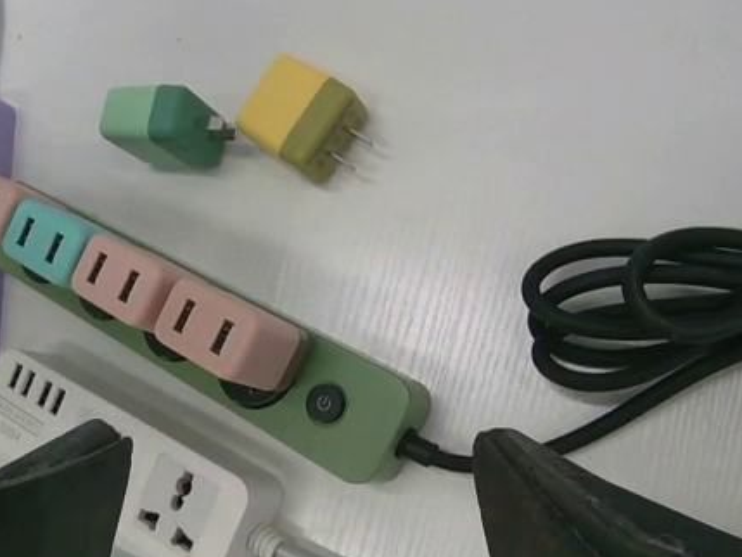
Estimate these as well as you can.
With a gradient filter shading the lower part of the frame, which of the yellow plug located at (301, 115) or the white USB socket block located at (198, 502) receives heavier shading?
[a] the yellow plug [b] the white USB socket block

b

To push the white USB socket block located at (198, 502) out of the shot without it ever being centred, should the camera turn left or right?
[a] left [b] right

b

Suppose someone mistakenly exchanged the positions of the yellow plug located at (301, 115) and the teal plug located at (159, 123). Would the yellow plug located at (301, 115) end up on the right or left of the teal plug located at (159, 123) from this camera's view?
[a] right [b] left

b

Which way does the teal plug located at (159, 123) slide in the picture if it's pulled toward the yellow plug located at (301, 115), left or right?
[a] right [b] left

a

